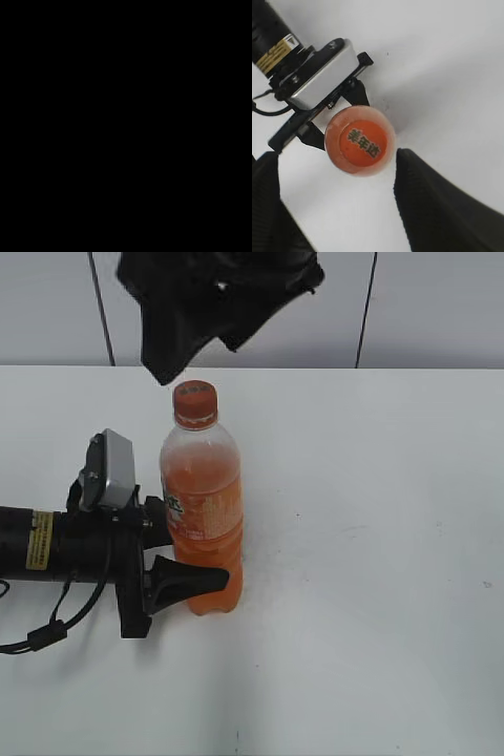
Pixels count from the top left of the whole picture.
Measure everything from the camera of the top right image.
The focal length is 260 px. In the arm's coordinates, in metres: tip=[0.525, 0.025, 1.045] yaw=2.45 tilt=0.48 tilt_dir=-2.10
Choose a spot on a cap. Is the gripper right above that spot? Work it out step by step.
Cap: at (361, 138)
Where the gripper would land: (343, 159)
Gap right in the image ≈ 0.012 m
Gap up in the image ≈ 0.014 m
Image right, in the arm's axes = (cos(yaw), sin(yaw)) = (cos(2.45), sin(2.45)) = (-0.770, 0.638)
Image up, in the arm's axes = (-sin(yaw), cos(yaw)) = (-0.638, -0.770)
Move = gap right × image right + gap up × image up = 0.012 × (-0.770, 0.638) + 0.014 × (-0.638, -0.770) = (-0.018, -0.003) m
Goal = tip + move = (0.525, 0.025) + (-0.018, -0.003) = (0.507, 0.022) m
Length of the move = √((-0.018)² + (-0.003)²) = 0.018 m
Lined up (within 0.02 m)? 0.018 < 0.02, so yes
